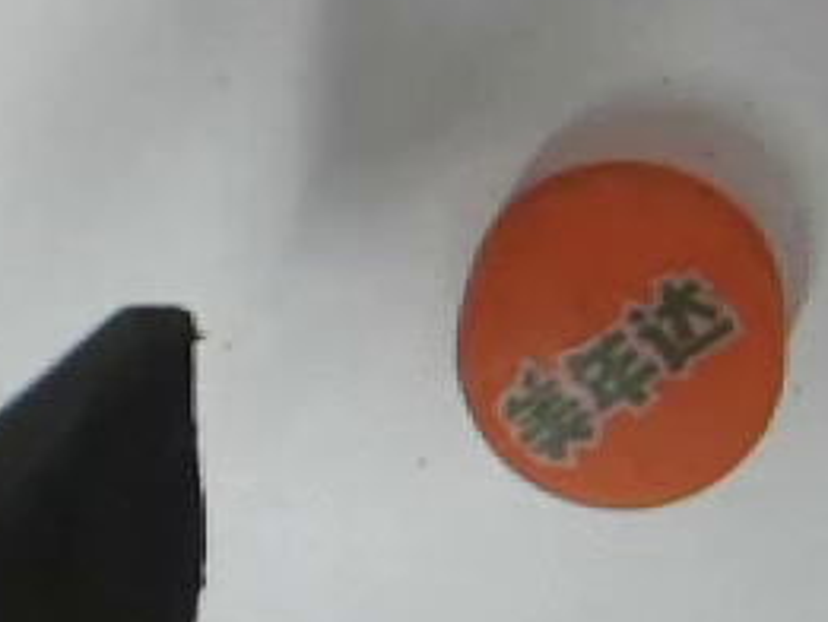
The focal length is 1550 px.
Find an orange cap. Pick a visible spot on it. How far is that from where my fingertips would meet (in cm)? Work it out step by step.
Where the fingertips would meet: pixel (605, 421), depth ≈ 12.1 cm
Orange cap: pixel (623, 328), depth ≈ 12.6 cm
Forward = object depth - fingertip depth = 12.6 - 12.1 = 0.5 cm
Right of the fingertips ≈ 0.1 cm
Down from the fingertips ≈ -0.6 cm
Straight-line distance = √(forward² + right² + down²) = √(0.5² + 0.1² + (-0.6)²) = 0.8 cm
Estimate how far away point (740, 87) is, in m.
0.14
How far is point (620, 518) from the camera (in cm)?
15.1
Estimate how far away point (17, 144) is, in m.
0.14
